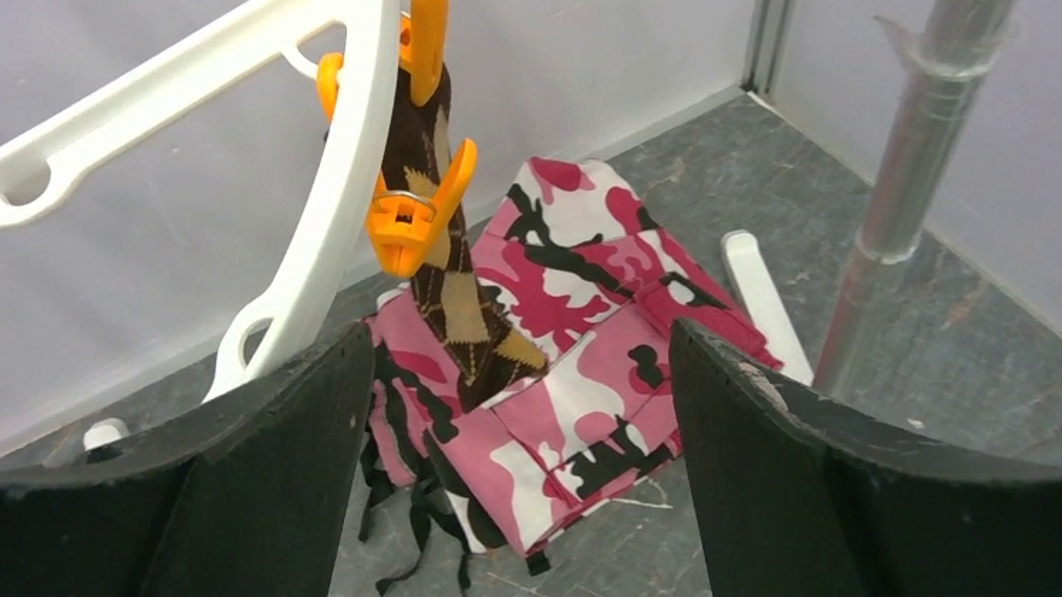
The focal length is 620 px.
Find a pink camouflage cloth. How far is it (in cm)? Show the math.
Location: (590, 276)
Edge pixels: (407, 485), (676, 242)
Size in the image = sqrt((676 - 407)^2 + (485 - 242)^2) = 363 px
Physical size ≈ 31.0 cm
Distance = focal length * physical size / size in the image = 620 * 31.0 / 363 = 52.9 cm
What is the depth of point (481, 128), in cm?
60.3
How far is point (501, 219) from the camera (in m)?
0.589
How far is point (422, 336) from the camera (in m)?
0.511
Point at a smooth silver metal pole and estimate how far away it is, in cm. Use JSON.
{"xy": [950, 53], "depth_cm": 18.9}
